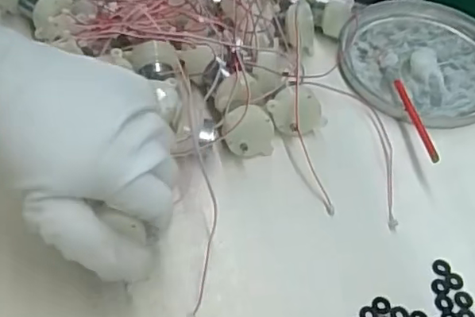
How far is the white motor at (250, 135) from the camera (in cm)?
36.1
